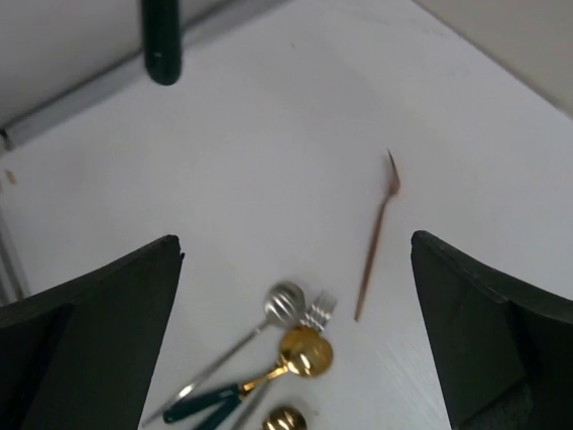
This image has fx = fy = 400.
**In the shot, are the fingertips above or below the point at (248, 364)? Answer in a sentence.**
In the shot, the fingertips are above the point at (248, 364).

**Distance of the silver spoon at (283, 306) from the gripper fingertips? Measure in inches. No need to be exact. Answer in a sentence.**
The silver spoon at (283, 306) is located 12 inches from the end effector's fingertips.

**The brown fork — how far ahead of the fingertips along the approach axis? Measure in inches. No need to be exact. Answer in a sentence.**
In the gripper's forward direction, the gap from the tips to the brown fork measures 10 inches.

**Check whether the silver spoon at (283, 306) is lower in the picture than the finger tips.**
Yes.

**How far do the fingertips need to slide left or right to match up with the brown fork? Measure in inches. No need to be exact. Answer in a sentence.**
The off-center distance of the brown fork from the gripper centerline is 4 inches right.

